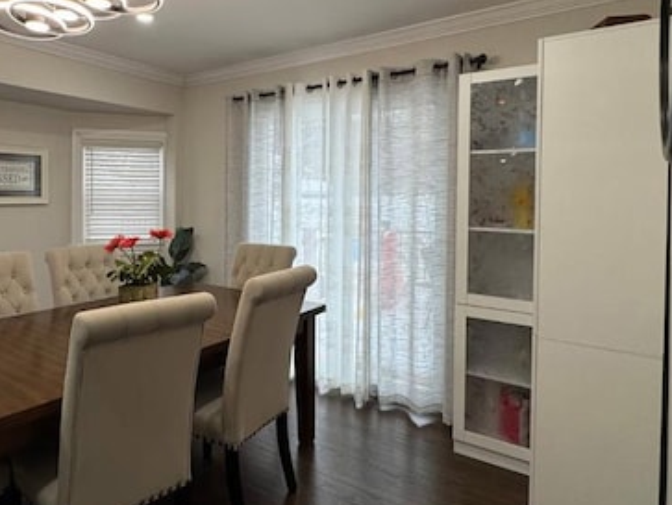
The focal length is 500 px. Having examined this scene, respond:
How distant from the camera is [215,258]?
14.7 feet

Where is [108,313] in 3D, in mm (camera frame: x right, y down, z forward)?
(-665, 176, 1366)

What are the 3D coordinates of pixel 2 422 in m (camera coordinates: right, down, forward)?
(-0.98, 0.50, 1.35)

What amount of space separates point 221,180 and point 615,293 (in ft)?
10.2

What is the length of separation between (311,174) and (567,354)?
2.17 m

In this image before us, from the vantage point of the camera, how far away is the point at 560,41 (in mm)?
2280

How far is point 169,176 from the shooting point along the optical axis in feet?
14.9

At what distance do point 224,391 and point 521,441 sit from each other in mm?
1752

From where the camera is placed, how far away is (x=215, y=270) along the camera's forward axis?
449 centimetres

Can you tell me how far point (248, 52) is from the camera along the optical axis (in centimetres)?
382

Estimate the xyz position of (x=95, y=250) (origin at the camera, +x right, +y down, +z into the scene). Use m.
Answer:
(-1.58, -0.01, 3.03)

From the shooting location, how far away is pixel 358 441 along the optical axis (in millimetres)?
3157

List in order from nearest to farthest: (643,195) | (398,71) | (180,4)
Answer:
(643,195) → (180,4) → (398,71)

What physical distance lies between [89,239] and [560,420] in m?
3.76

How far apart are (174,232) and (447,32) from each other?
286 cm

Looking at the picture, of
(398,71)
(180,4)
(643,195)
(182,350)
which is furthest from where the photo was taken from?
(398,71)

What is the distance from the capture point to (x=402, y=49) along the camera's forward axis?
351 centimetres

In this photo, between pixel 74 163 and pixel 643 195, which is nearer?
pixel 643 195

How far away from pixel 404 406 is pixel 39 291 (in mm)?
3025

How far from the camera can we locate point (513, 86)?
2.86 m

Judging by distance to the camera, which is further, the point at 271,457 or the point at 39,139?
the point at 39,139

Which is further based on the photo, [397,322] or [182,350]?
[397,322]

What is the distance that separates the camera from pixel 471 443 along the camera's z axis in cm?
310
